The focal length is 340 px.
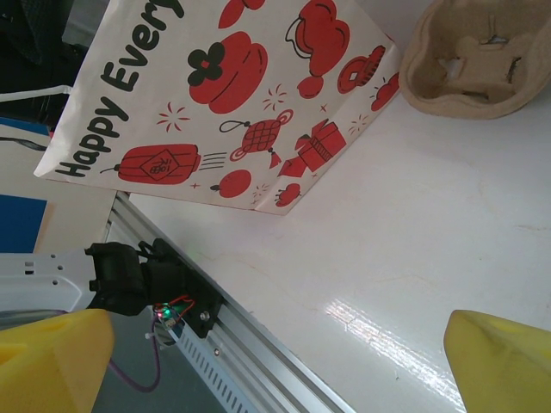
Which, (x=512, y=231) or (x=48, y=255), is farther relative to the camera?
(x=48, y=255)

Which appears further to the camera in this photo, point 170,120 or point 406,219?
point 406,219

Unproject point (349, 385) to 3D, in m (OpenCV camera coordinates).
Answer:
(0.075, 0.175, 0.330)

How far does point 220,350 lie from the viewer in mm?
457

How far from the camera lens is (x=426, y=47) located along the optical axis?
0.279 metres

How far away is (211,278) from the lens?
491 millimetres

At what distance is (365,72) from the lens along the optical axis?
0.296 metres

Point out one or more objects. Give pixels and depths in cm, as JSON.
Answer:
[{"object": "metal rail", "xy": [258, 344], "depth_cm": 41.5}, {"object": "bag", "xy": [250, 95], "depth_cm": 24.7}]

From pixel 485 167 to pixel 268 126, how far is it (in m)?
0.184

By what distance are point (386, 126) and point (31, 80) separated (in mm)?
295

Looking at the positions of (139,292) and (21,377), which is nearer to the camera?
(21,377)

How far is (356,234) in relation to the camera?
34.7cm

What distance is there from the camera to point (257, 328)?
418 millimetres

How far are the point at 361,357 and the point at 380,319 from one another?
43 mm

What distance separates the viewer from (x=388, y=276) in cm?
31.9

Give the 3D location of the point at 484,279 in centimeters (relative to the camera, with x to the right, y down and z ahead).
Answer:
(16.8, 5.8, 26.8)

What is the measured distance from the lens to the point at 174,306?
50.4 cm

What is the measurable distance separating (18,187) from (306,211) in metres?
0.544
